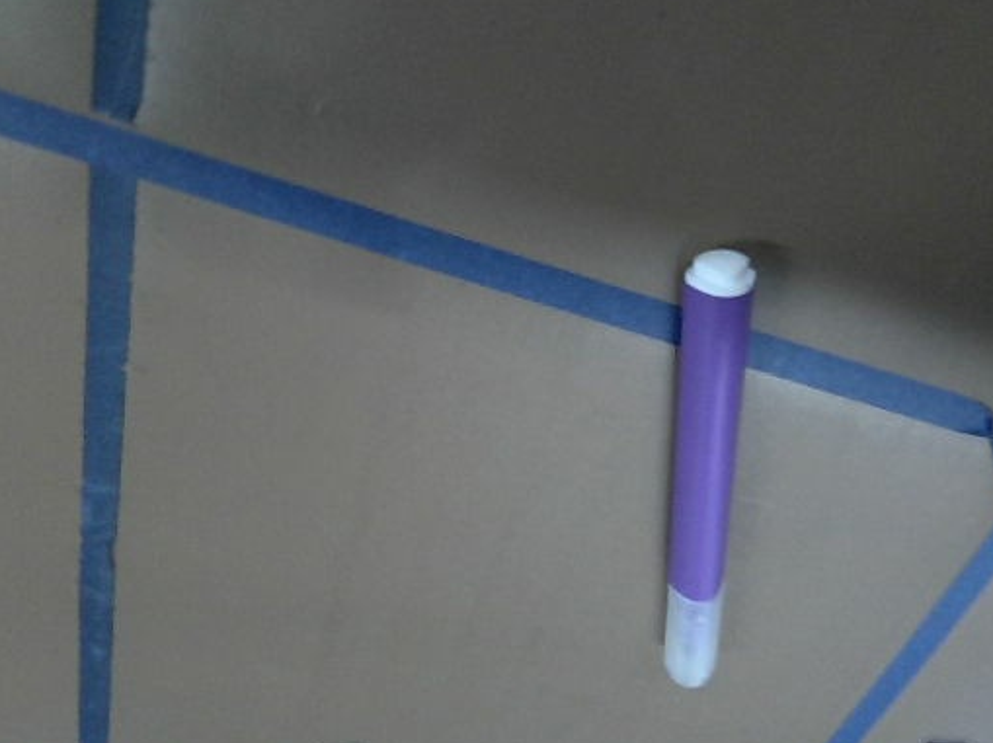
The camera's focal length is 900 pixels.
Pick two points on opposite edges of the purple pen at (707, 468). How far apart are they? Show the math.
True size ≈ 1.5 cm
Opposite edges: (673, 465), (734, 471)
Size in pixels = √((734 − 673)² + (471 − 465)²) = 61 px
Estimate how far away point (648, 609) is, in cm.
26.4
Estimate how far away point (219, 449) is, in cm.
23.5
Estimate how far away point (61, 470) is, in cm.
24.1
